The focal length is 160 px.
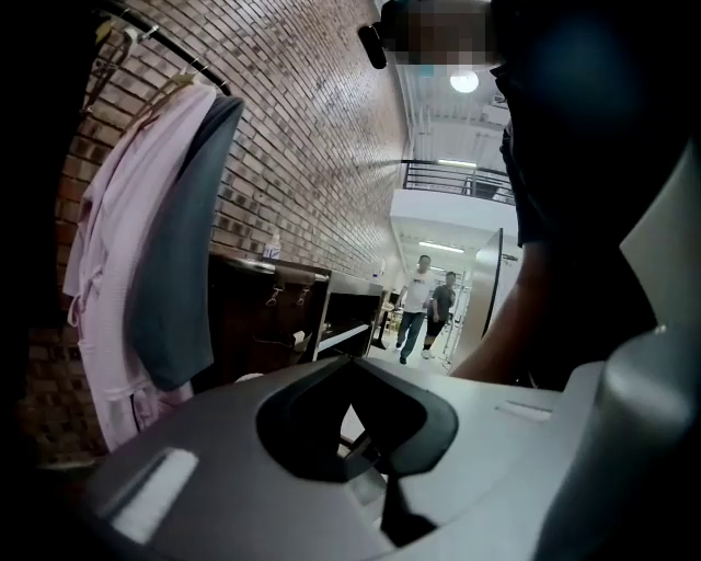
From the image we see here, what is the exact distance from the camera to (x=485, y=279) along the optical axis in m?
1.408

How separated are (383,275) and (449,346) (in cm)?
219.2

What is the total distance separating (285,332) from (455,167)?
4435mm

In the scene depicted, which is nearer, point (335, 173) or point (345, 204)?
point (335, 173)

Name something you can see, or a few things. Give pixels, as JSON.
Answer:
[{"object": "pink garment", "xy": [111, 286]}, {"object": "grey garment", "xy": [181, 253]}]

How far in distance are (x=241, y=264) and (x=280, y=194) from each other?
26.64 inches

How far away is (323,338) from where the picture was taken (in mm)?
705

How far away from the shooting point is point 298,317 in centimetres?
49.6

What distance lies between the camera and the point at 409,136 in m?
3.524

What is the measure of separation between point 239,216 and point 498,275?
6.033 ft

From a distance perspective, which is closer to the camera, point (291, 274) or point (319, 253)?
point (291, 274)

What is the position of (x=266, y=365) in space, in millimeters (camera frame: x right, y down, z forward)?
(-224, 234, 387)

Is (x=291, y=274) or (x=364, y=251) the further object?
(x=364, y=251)

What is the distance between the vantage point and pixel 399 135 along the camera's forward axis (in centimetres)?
282.7

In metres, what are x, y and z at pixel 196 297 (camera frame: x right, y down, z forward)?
(-0.242, 0.031, 0.205)

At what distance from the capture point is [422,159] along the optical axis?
374.8 cm

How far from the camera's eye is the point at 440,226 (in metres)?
2.995

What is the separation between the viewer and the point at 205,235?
8.08 inches
